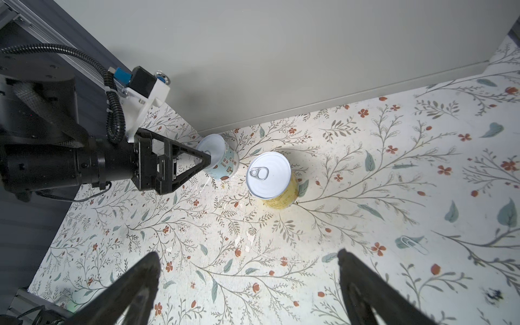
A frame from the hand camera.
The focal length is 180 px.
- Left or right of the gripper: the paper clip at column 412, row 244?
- Right
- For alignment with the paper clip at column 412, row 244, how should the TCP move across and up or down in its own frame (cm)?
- Right by 20.3cm, down by 10.3cm
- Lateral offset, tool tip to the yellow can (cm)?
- Right by 3.5cm
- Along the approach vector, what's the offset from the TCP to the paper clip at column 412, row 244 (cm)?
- ~9.3cm
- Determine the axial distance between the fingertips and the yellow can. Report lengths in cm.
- ~17.2cm
